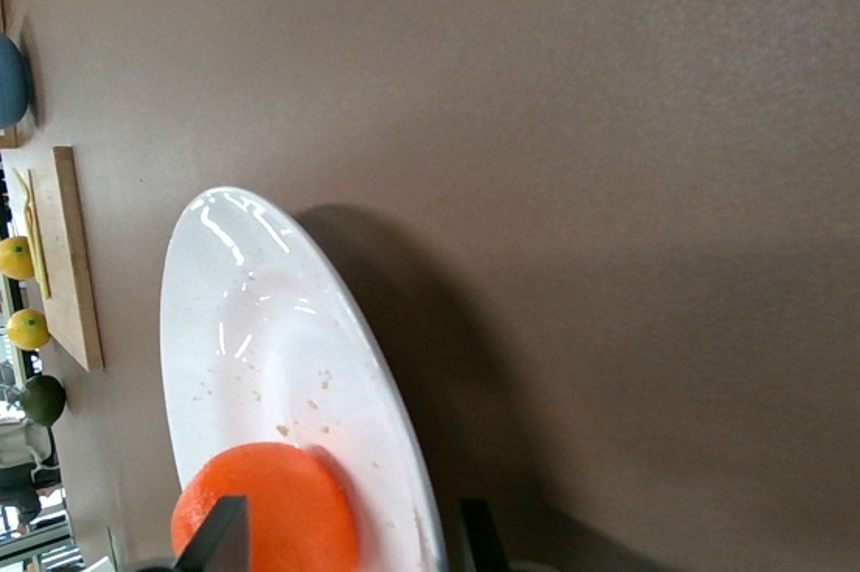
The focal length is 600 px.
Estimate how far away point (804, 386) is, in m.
0.104
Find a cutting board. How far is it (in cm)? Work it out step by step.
Pixel: (70, 311)
Edges: (50, 171), (77, 359)
Apparent span = √((77 − 50)² + (359 − 171)²) = 190 px
Real span ≈ 21.2 cm
Distance from the camera = focal length × real span ÷ apparent span = 600 × 21.2 ÷ 190 = 66.9 cm
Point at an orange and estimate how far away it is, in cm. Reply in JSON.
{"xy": [302, 533], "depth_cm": 20.6}
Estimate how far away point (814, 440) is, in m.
0.104
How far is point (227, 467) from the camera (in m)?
0.215
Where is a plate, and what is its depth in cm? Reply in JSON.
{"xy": [271, 353], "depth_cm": 26.1}
